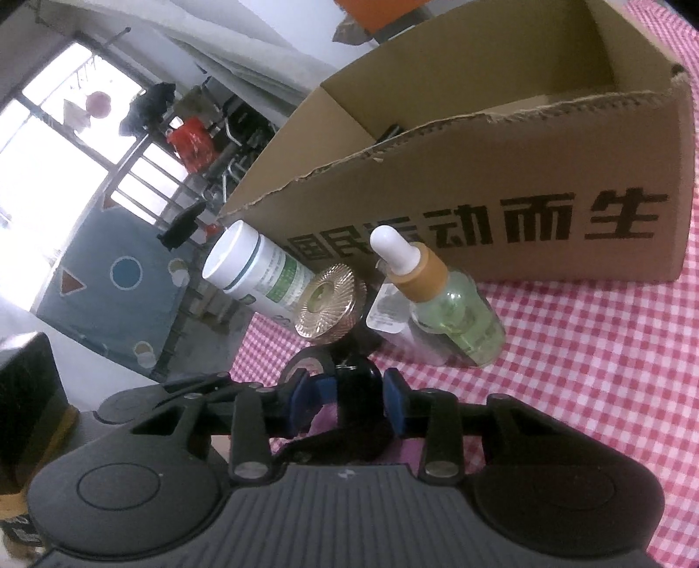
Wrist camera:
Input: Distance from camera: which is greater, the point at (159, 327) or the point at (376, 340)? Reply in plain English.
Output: Farther: the point at (159, 327)
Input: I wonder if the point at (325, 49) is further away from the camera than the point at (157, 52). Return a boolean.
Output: False
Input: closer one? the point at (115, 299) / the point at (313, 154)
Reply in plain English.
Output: The point at (313, 154), I think.
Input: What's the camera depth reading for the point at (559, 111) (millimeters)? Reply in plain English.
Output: Close to 67 millimetres.
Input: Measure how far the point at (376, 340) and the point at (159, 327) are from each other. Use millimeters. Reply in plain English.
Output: It comes to 2032 millimetres.
